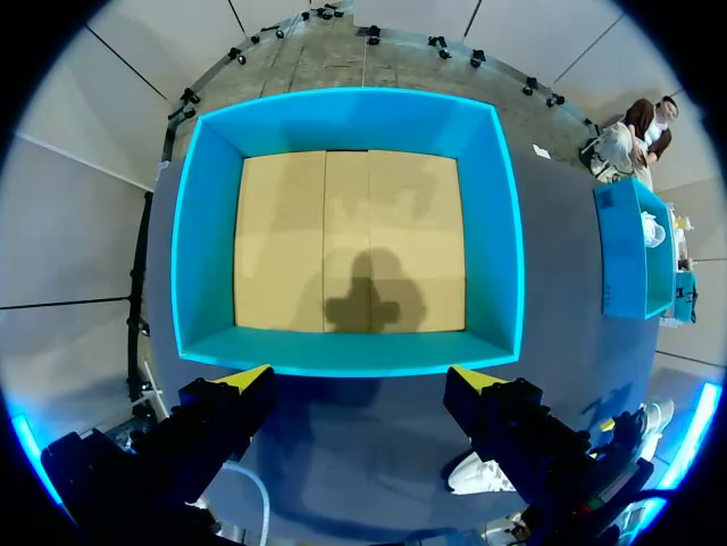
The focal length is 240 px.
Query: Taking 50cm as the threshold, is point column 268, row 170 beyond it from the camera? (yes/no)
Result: no
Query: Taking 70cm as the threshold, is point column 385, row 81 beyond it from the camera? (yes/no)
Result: yes
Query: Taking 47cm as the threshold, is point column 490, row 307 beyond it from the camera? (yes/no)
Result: no
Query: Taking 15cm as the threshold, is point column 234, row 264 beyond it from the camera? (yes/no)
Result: yes
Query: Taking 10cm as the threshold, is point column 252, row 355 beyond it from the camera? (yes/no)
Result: yes
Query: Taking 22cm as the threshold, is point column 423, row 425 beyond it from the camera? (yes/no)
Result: yes
